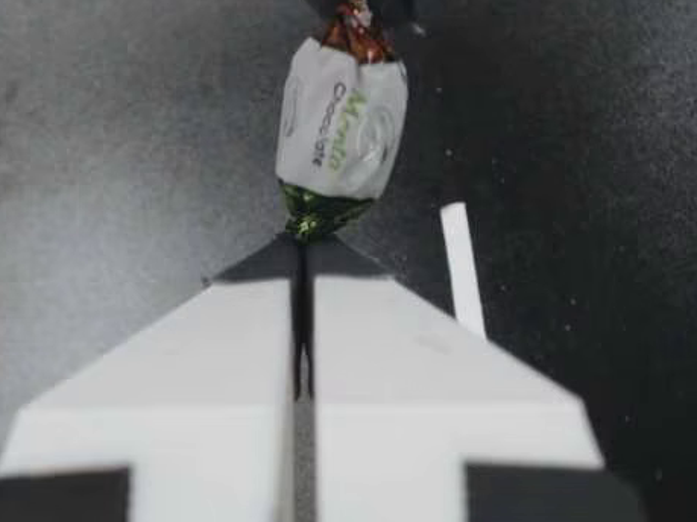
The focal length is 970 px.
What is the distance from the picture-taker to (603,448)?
0.335 meters

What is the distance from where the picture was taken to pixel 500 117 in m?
0.368

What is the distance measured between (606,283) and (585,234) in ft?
0.063

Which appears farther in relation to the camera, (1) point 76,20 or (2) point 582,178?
(1) point 76,20

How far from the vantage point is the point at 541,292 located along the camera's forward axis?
1.151ft

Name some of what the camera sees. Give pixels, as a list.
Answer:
- green twist [319,210]

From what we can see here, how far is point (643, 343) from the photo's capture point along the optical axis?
0.340 m

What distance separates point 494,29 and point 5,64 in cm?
20.8

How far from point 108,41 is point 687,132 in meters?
0.234

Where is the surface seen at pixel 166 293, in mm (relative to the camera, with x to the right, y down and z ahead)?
(-71, 13, 377)

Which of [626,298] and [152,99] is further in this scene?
[152,99]

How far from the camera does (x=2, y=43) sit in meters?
0.416

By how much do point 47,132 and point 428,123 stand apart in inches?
6.29

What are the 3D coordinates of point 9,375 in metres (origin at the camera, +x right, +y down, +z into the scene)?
(-0.136, 0.046, 0.381)

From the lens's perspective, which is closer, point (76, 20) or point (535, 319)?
point (535, 319)

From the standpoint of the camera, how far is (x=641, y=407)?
0.336m

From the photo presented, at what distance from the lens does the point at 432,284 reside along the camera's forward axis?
358 mm

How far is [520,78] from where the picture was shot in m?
0.370
